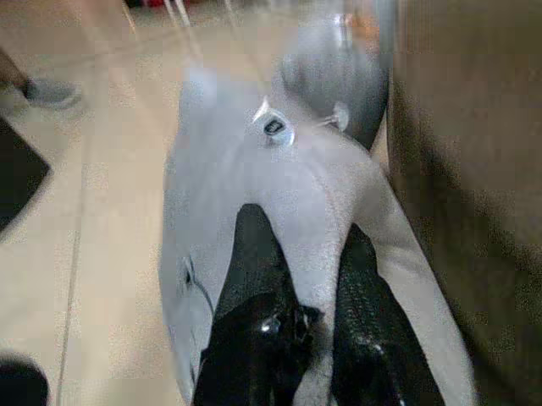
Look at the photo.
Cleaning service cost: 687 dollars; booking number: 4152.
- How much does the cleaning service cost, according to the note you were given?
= The cleaning service costs 687 dollars.
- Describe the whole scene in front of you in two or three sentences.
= My two black gripper fingers are reaching down towards a soft, light grey fabric item with a small shiny, dark-centred detail on it. Beneath it is a pale tiled floor, with a brownish surface along the right and what looks like someone's foot in a grey shoe at the upper left. The picture is quite blurry.
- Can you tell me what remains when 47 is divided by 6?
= A remainder of 5
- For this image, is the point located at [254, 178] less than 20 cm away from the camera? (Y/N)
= Y.
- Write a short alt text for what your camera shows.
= A black two-fingered gripper over a light grey fabric item above a pale tiled floor.
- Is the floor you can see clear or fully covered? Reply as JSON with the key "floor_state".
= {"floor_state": "partly covered"}
